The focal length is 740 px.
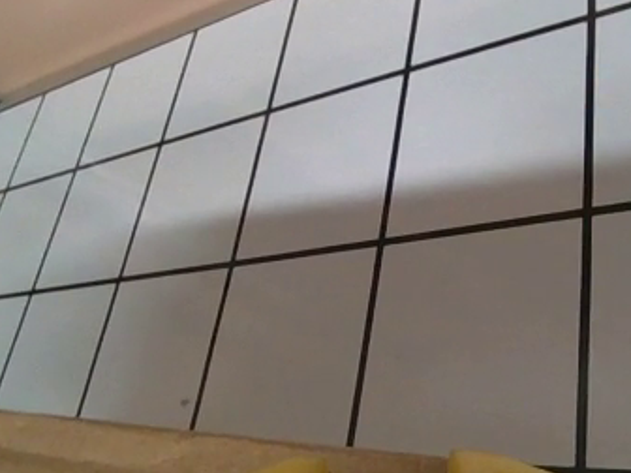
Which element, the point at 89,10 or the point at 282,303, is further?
the point at 89,10

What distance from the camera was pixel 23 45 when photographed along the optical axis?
0.692 metres

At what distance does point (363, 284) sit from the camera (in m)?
0.346

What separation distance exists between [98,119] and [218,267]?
0.763 feet

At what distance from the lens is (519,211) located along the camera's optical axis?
1.007ft

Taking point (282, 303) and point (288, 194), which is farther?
point (288, 194)

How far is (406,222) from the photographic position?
13.55 inches

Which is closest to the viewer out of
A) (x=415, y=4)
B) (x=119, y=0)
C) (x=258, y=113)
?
(x=415, y=4)

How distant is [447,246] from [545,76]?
9.0 centimetres

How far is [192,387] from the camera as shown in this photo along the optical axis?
1.279 ft

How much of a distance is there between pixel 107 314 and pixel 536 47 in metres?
0.296

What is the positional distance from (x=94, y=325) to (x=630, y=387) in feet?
1.080

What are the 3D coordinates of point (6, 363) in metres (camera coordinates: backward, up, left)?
(-0.519, -0.085, 0.208)

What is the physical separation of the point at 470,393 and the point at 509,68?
155mm

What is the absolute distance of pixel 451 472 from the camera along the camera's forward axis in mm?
84

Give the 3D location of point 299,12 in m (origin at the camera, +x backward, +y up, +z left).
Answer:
(-0.475, 0.144, 0.010)

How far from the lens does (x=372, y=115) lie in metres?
0.390

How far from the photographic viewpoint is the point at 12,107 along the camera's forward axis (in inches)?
28.05

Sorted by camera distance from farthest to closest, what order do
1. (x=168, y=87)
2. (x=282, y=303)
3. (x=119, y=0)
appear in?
(x=119, y=0), (x=168, y=87), (x=282, y=303)

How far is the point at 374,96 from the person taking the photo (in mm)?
396

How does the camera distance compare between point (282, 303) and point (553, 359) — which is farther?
point (282, 303)

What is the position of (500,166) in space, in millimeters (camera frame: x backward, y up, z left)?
(-323, 31, -82)

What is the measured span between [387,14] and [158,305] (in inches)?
8.37
